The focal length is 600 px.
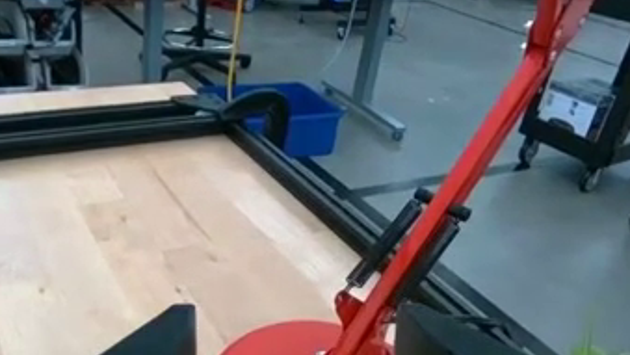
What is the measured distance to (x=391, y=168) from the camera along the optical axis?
270.2cm

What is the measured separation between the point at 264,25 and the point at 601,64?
2.138m

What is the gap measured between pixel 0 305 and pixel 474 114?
334.0 cm

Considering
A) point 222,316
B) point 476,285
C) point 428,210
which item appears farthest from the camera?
point 476,285

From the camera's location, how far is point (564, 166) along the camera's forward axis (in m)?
3.034

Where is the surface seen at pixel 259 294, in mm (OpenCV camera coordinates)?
(-44, 91, 460)

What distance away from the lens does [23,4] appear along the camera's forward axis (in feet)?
6.502

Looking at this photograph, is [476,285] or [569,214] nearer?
[476,285]

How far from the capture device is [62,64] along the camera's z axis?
2131 millimetres

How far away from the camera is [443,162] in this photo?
2.850 m

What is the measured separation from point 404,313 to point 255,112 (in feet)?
2.085

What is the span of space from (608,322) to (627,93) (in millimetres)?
1162

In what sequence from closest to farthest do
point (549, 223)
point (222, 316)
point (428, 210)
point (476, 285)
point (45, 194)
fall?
point (428, 210) → point (222, 316) → point (45, 194) → point (476, 285) → point (549, 223)

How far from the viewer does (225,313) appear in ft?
1.420

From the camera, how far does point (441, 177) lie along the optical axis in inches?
106.43

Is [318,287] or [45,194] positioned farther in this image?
[45,194]

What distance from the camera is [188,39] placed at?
3380 millimetres

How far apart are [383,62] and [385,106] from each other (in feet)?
2.838

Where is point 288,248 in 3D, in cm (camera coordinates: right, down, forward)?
(-2.4, 6.2, 52.6)

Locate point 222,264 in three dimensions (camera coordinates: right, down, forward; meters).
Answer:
(-0.077, 0.072, 0.486)

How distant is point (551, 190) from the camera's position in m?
2.771

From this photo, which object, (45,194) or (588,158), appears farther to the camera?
(588,158)

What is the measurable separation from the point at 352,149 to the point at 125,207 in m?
2.315
